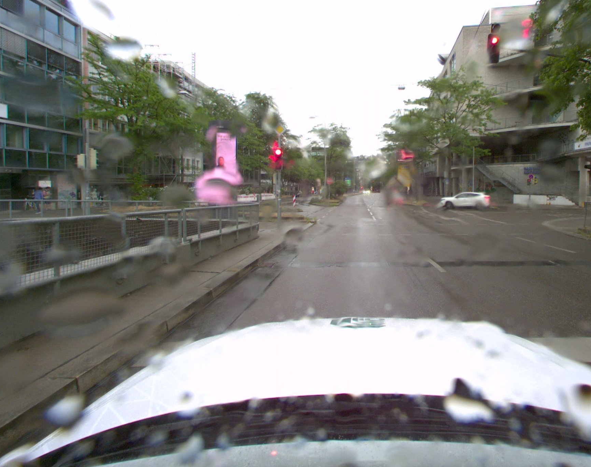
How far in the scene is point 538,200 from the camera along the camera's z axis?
31.7 metres

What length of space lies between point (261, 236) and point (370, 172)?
3249 centimetres

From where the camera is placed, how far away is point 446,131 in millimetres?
26984

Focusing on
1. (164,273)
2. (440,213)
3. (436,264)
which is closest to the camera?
(164,273)

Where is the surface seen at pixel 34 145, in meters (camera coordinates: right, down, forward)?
(-21.95, -7.72, 32.21)

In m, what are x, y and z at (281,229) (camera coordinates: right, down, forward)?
(-0.40, -0.18, 12.62)

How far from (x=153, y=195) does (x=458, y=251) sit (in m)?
31.9

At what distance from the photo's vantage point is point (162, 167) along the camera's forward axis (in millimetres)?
42232

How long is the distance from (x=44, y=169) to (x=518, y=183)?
45590 millimetres

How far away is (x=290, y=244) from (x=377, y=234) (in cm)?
343

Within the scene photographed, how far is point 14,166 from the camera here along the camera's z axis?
26.3 meters

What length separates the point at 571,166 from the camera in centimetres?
3084

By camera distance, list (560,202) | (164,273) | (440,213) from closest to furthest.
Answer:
(164,273), (440,213), (560,202)

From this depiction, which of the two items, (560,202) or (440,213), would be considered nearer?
(440,213)

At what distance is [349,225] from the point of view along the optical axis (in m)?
15.1

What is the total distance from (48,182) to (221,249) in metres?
27.1

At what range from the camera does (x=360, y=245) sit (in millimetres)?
9616

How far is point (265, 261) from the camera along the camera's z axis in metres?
8.12

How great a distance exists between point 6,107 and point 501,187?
46.3 meters

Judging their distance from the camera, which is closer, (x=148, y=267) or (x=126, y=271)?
(x=126, y=271)

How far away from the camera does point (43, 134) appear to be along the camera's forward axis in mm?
28104

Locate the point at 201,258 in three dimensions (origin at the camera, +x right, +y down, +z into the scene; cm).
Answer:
(-183, 46, 734)
